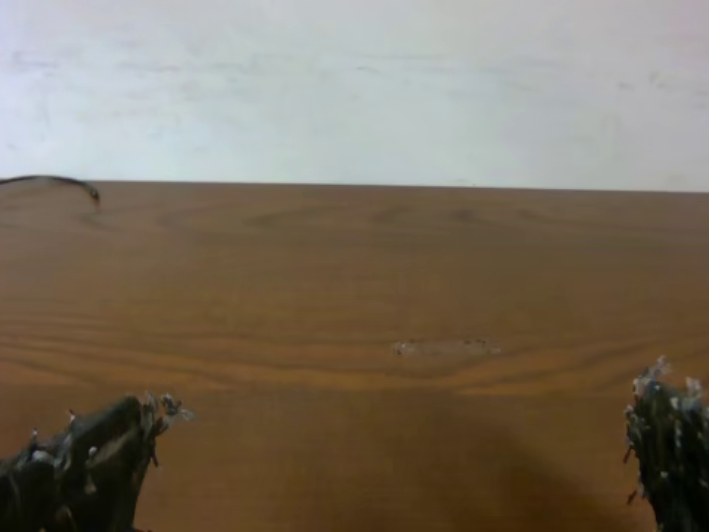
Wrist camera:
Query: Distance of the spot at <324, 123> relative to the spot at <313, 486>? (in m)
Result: Close to 0.427 meters.
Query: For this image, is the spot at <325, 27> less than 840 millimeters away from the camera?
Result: Yep
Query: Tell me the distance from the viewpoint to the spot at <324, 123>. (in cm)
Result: That's 57.5 centimeters.
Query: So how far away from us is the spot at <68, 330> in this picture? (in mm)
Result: I'd say 380 millimeters.
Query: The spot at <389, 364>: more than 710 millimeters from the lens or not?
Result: Nope
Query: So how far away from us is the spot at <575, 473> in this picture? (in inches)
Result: Close to 10.5 inches.
